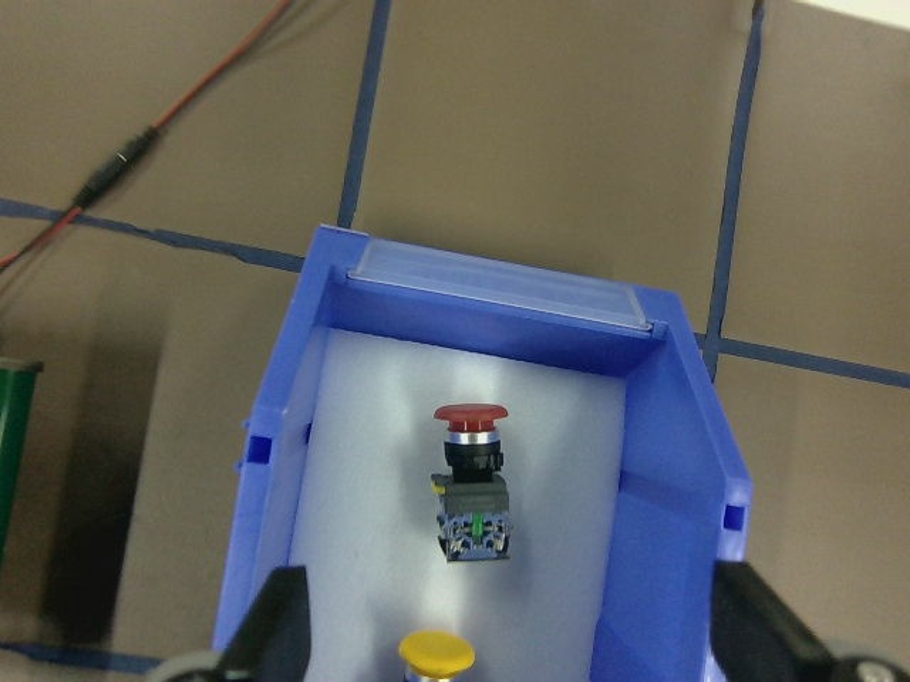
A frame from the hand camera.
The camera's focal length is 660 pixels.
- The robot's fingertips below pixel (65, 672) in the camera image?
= no
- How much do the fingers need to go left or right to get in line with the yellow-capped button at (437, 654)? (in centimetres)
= 2.3 left
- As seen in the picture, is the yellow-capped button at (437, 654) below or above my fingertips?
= below
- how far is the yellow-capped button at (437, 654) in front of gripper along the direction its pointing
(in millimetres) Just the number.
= 159
